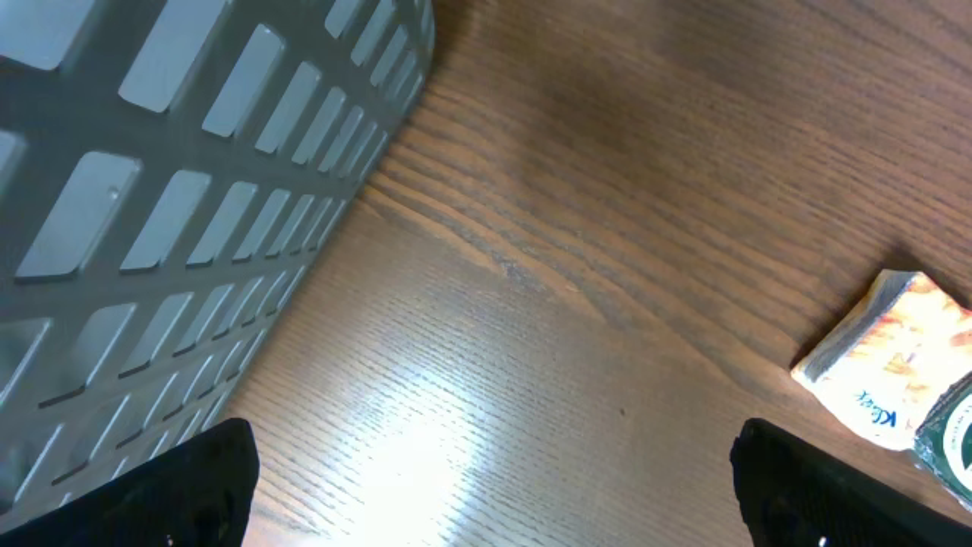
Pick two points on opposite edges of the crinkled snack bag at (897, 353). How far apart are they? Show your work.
Real span ≈ 7.6 cm
Edges: (842, 421), (947, 295)
Apparent span = sqrt((947 - 842)^2 + (421 - 295)^2) = 164 px
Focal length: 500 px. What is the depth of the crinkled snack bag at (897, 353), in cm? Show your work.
Depth = focal length * real span / apparent span = 500 * 7.6 / 164 = 23.2 cm
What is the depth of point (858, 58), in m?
0.257
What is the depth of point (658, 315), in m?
0.268
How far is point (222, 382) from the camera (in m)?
0.254
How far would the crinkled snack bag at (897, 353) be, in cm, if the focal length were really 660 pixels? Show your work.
Depth = focal length * real span / apparent span = 660 * 7.6 / 164 = 30.6 cm
